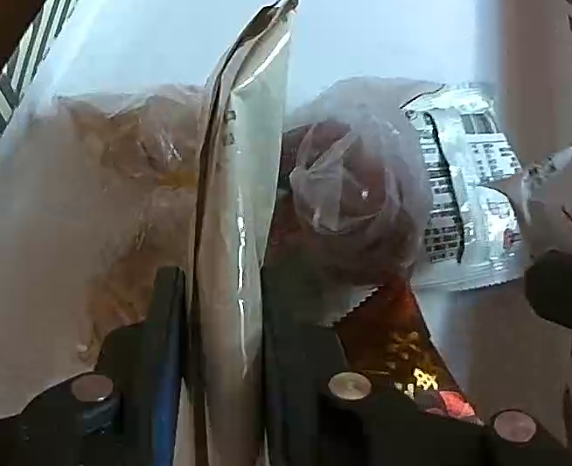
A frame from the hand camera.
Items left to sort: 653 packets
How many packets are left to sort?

653 packets

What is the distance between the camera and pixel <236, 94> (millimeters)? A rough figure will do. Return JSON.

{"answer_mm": 105}

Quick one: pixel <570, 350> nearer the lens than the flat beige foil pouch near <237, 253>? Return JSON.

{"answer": false}

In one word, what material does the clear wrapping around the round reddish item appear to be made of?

Plastic

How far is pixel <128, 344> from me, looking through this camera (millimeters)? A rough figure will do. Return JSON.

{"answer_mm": 96}

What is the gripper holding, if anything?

A flat beige pouch

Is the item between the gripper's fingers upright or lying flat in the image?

Upright

